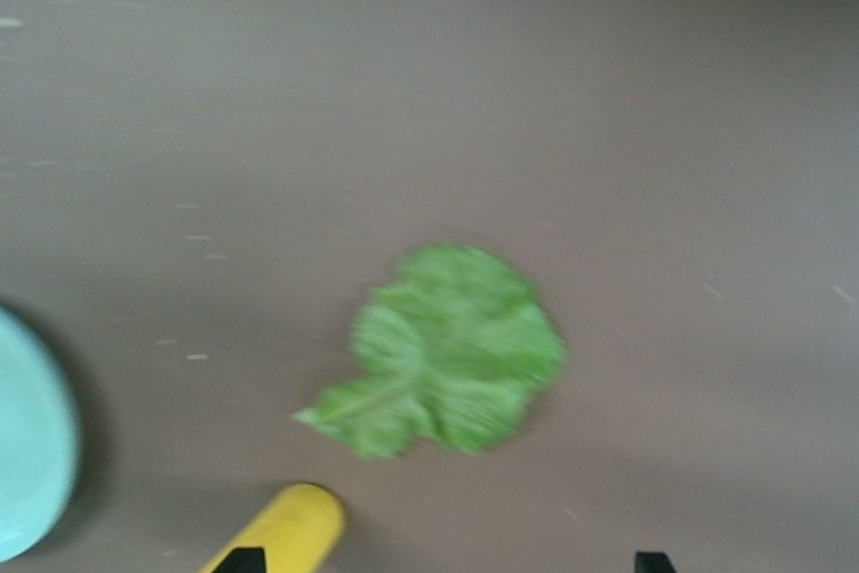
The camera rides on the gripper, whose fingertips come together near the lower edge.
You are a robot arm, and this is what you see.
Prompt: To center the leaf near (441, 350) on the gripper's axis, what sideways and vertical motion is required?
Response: The gripper should go 0.021 m to the left and 0.025 m up.

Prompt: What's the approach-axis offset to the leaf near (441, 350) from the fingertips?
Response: Still 0.224 m.

